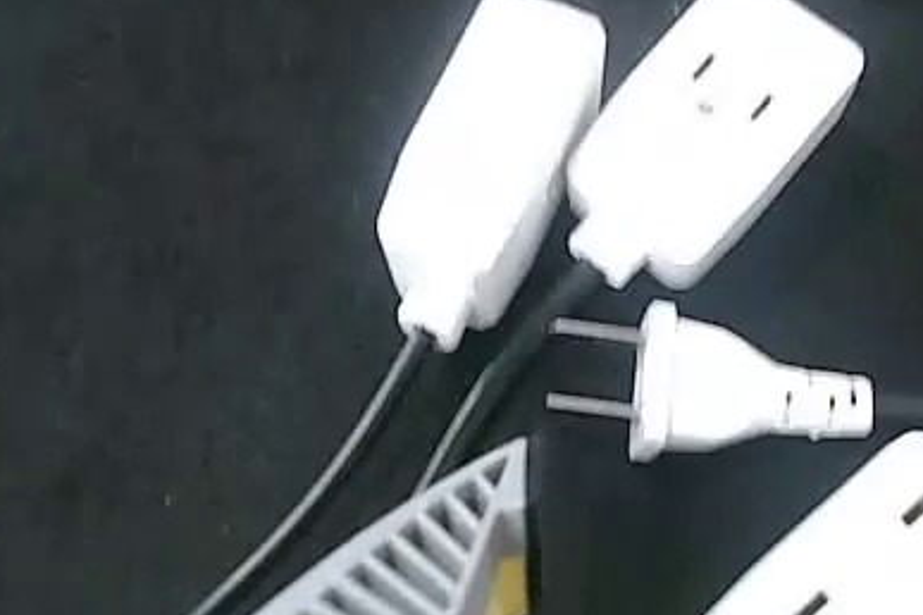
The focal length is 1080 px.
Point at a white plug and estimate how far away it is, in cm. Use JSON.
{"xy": [709, 392], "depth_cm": 17.3}
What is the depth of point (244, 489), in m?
0.172
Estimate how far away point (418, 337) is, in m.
0.169
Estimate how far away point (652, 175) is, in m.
0.180
